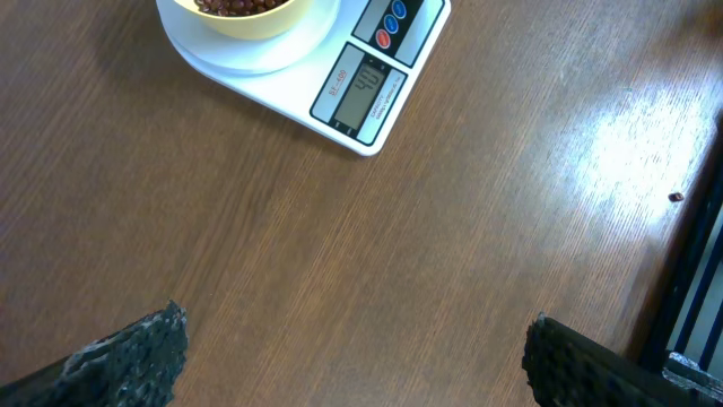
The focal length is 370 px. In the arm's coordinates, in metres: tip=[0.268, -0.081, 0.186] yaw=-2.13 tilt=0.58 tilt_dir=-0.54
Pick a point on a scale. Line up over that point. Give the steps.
Scale: at (332, 72)
Going straight down, the gripper lands at: (363, 276)
Gap right in the picture ≈ -0.026 m
Gap up in the picture ≈ 0.159 m
Picture right, in the arm's axes = (cos(yaw), sin(yaw)) = (cos(-2.13), sin(-2.13)) = (-0.531, -0.848)
Picture up, in the arm's axes = (-sin(yaw), cos(yaw)) = (0.848, -0.531)
Move = gap right × picture right + gap up × picture up = -0.026 × (-0.531, -0.848) + 0.159 × (0.848, -0.531) = (0.149, -0.062) m
Goal = tip + move = (0.268, -0.081) + (0.149, -0.062) = (0.417, -0.143) m
Distance to move = √(0.149² + (-0.062)²) = 0.161 m
Already lined up (within 0.02 m)? 0.161 ≥ 0.02, so no
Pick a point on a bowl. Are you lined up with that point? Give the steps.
Bowl: at (262, 26)
Going straight down, the gripper lands at: (363, 276)
Gap right in the picture ≈ -0.069 m
Gap up in the picture ≈ 0.168 m
Picture right, in the arm's axes = (cos(yaw), sin(yaw)) = (cos(-2.13), sin(-2.13)) = (-0.531, -0.848)
Picture up, in the arm's axes = (-sin(yaw), cos(yaw)) = (0.848, -0.531)
Move = gap right × picture right + gap up × picture up = -0.069 × (-0.531, -0.848) + 0.168 × (0.848, -0.531) = (0.179, -0.031) m
Goal = tip + move = (0.268, -0.081) + (0.179, -0.031) = (0.447, -0.112) m
Distance to move = √(0.179² + (-0.031)²) = 0.182 m
Lined up (within 0.02 m)? 0.182 ≥ 0.02, so no
